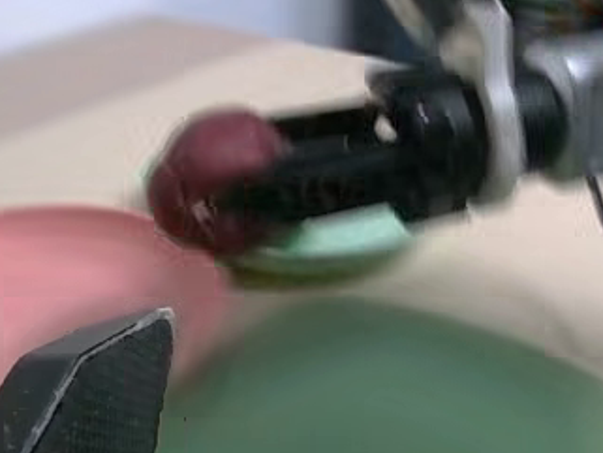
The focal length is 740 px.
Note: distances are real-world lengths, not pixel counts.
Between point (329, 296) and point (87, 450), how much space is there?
0.342 metres

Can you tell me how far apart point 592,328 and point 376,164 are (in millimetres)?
180

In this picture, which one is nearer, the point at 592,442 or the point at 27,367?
the point at 27,367

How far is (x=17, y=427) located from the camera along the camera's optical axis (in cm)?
6.8

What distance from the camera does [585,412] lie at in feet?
1.076

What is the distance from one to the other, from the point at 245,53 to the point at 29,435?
82.1 cm

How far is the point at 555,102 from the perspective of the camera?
0.312 metres

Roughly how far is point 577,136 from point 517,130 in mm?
38

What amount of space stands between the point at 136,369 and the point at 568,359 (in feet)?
1.046

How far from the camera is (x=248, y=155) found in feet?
0.936

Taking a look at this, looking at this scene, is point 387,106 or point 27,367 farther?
point 387,106

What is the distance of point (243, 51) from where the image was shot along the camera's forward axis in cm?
86.6

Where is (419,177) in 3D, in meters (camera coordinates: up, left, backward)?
(0.019, -0.047, -0.293)

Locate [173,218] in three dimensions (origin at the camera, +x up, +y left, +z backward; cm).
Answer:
(0.3, 4.9, -29.6)

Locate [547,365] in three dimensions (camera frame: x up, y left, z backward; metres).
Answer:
(-0.069, -0.122, -0.359)

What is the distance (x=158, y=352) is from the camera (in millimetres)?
96

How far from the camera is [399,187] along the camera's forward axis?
293mm

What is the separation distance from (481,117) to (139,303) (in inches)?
8.11

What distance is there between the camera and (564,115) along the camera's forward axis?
0.313 m

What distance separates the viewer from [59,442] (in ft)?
0.226
